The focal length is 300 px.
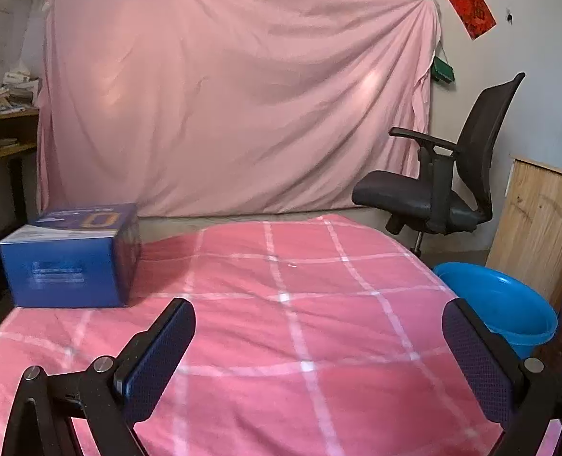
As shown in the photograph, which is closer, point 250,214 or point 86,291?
point 86,291

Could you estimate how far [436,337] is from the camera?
10.08 inches

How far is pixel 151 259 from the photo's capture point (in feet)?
1.226

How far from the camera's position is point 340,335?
25.7 cm

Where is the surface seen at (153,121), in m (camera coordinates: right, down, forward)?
(-0.541, -0.431, 1.093)

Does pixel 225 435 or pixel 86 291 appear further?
pixel 86 291

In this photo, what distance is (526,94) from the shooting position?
1.336 meters

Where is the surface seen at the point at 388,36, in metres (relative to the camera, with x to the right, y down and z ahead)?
(0.483, -0.905, 1.107)

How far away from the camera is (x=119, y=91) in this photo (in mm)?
1008

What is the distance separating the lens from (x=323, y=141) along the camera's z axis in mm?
1240

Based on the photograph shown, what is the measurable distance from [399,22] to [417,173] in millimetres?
766

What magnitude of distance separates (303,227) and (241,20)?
1.039 m

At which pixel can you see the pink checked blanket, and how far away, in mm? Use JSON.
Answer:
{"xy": [314, 325], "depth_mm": 267}

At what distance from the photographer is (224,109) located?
114.1 centimetres

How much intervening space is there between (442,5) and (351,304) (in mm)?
1700

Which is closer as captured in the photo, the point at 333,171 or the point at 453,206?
the point at 453,206

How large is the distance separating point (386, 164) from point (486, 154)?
2.197 feet

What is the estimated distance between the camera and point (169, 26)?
3.148 feet
